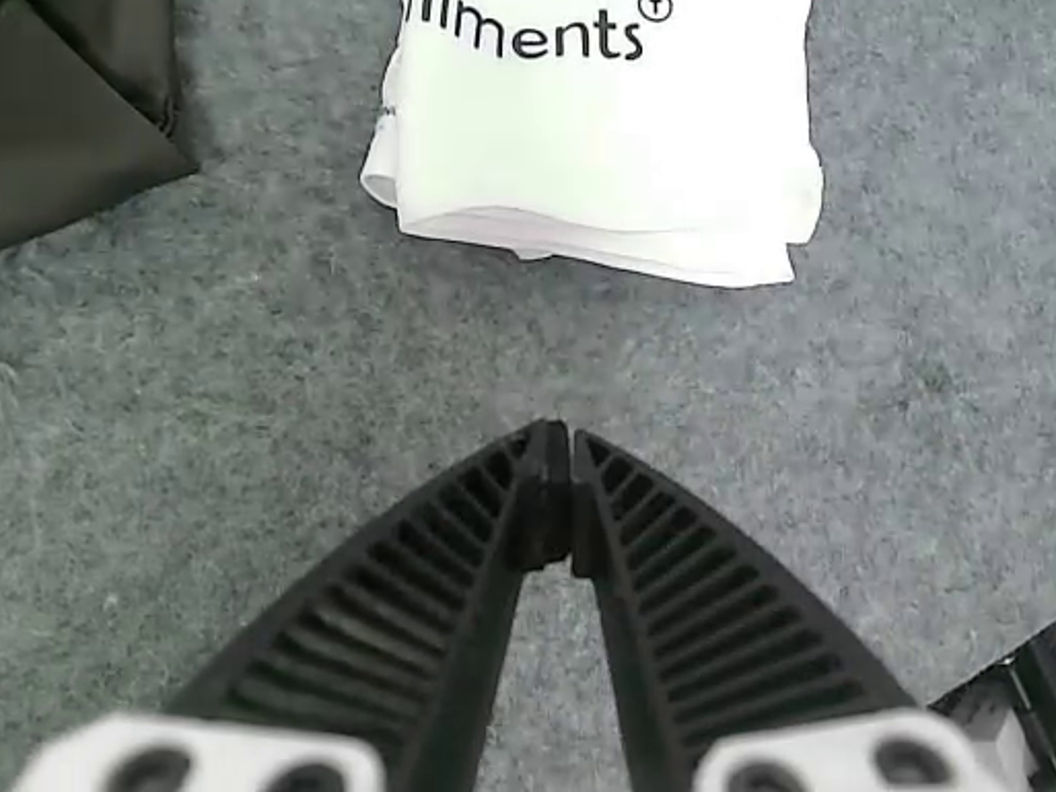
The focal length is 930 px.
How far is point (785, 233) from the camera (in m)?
0.32
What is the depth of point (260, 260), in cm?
27.7
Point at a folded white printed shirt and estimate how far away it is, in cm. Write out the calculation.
Location: (618, 93)
Opposite edges: (402, 14), (807, 71)
Apparent span = sqrt((807 - 402)^2 + (71 - 14)^2) = 409 px
Physical span ≈ 14.1 cm
Depth = focal length * physical span / apparent span = 930 * 14.1 / 409 = 32.1 cm
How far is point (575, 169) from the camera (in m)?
0.29
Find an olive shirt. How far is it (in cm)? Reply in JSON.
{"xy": [50, 31], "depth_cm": 25.3}
